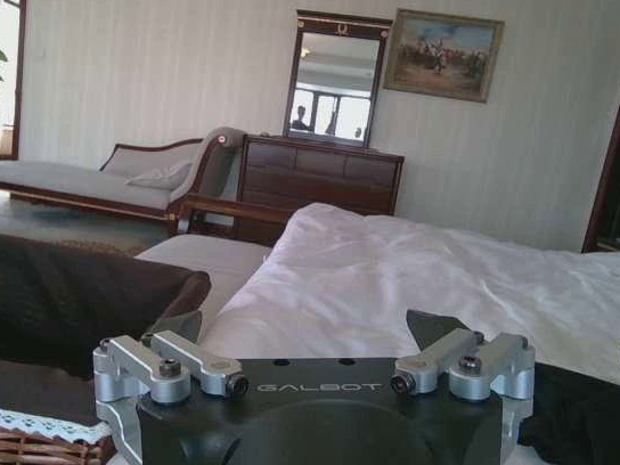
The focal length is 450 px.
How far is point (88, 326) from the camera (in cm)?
68.0
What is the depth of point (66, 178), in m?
3.127
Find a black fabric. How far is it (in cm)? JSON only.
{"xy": [3, 296], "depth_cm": 67.6}
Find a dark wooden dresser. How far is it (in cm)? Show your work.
Position in the image: (287, 173)
Opposite edges: (241, 166), (397, 189)
Size in pixels = √((397 - 241)² + (189 - 166)²) = 158 px
Real size ≈ 111.9 cm
Depth = focal length × real size / size in pixels = 450 × 111.9 / 158 = 318.7 cm
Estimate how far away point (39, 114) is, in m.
3.767
